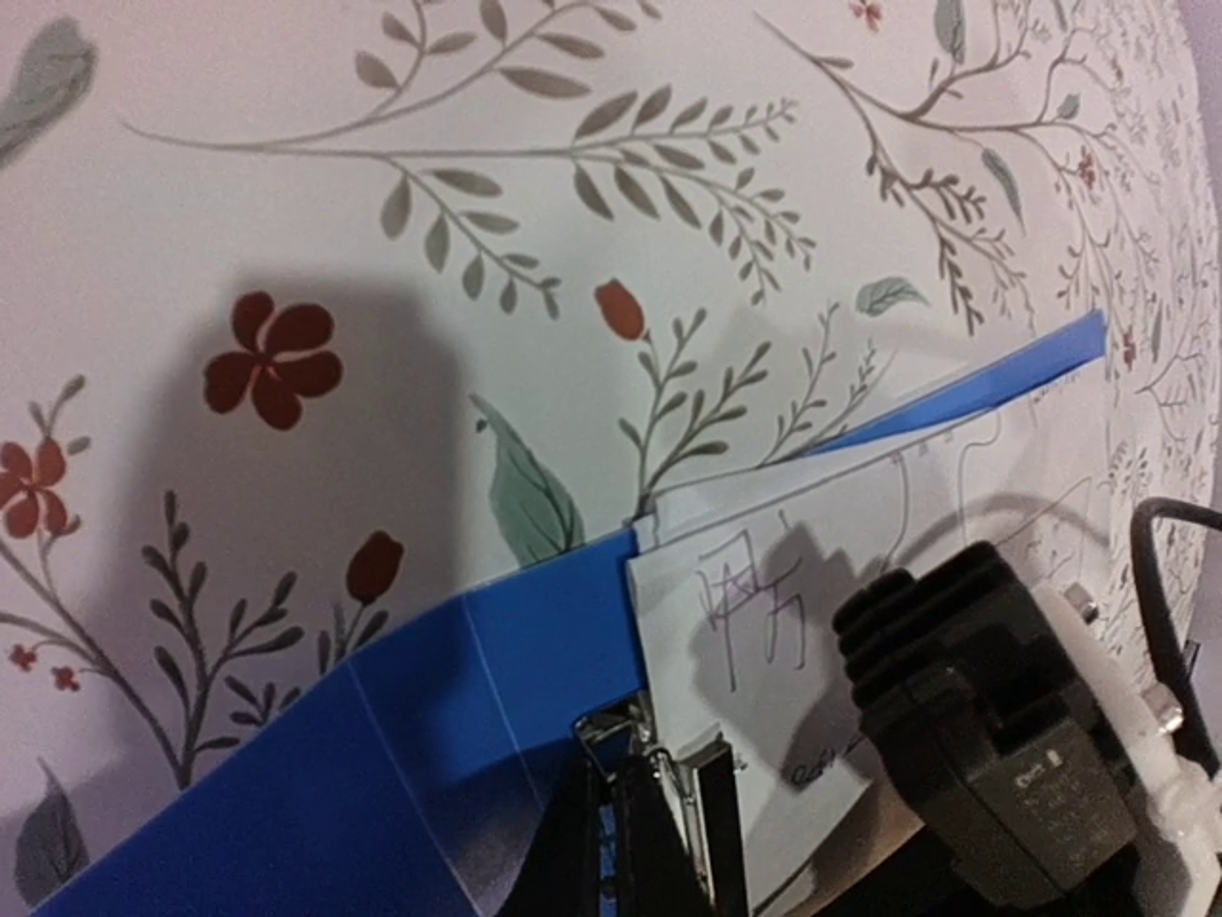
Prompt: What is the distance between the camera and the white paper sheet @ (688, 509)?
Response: Maybe 0.101 metres.

